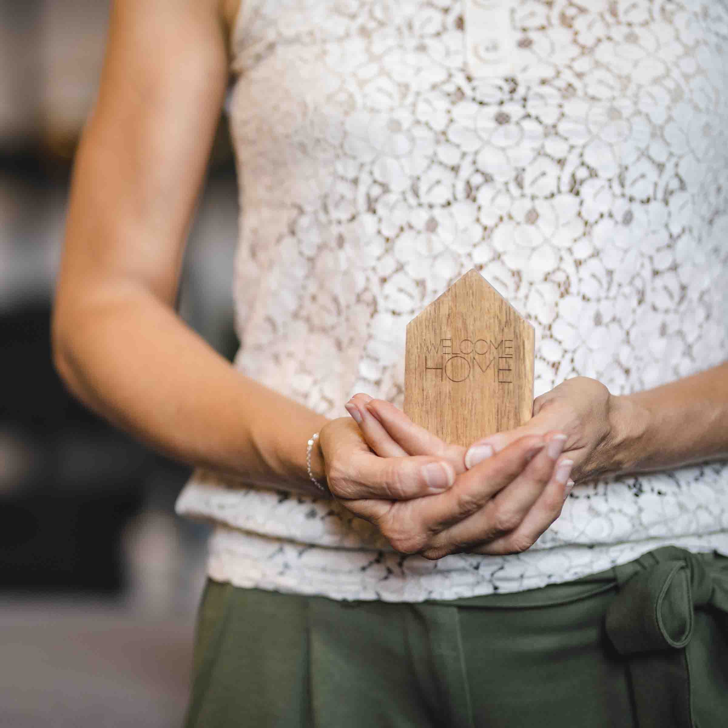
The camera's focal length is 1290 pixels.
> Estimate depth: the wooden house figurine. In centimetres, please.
80 centimetres
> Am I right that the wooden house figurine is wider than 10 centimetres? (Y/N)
N
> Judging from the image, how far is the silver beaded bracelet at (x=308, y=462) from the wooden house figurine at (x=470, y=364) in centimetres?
13 centimetres
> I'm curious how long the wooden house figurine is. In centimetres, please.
11 centimetres
